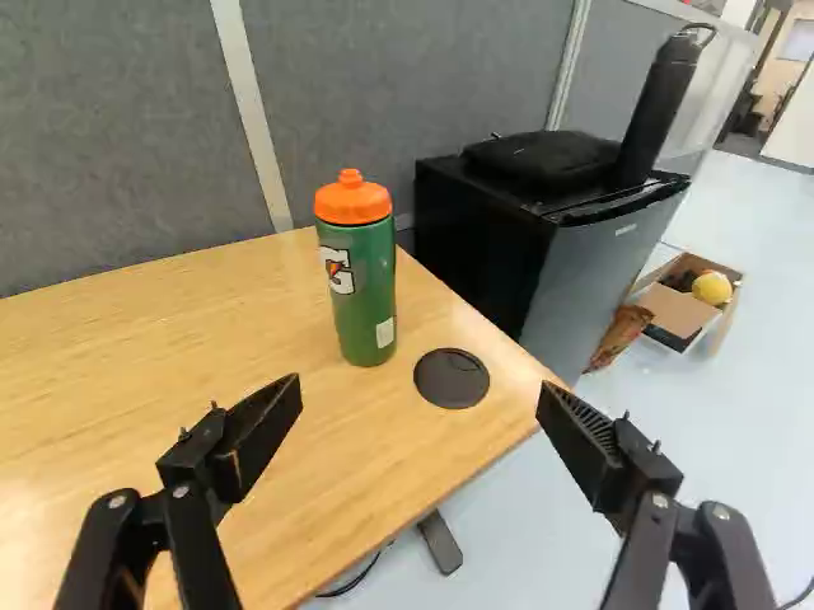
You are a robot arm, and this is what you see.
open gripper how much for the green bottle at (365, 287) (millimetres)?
Approximately 66 mm.
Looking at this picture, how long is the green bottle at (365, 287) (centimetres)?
Approximately 21.5 cm.
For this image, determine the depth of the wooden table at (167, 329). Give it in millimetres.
Approximately 414 mm.
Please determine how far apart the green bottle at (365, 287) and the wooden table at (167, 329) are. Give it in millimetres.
Approximately 318 mm.
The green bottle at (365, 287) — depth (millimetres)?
Approximately 297 mm.
